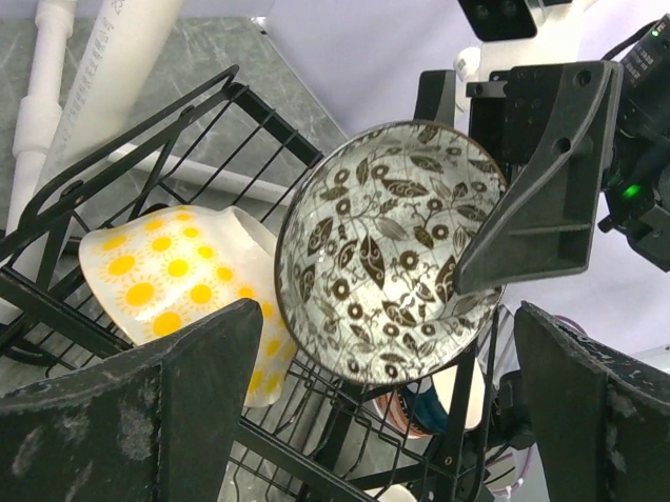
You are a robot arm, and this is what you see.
From the tips of the fingers, how far forward along the approach axis is the dish rack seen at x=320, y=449?
a) 4.8 in
b) 2.3 in
Answer: b
How deep is the yellow dotted bowl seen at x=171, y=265 relative to the fingertips, in the gripper's pointing direction?
a) 0.4 in
b) 0.7 in
c) 1.3 in
d) 0.2 in
Answer: c
The dish rack, relative to the gripper: left side or right side?
a) left
b) right
Answer: a
Would the gripper have to move left or right to meet the yellow dotted bowl?
a) left
b) right
Answer: a
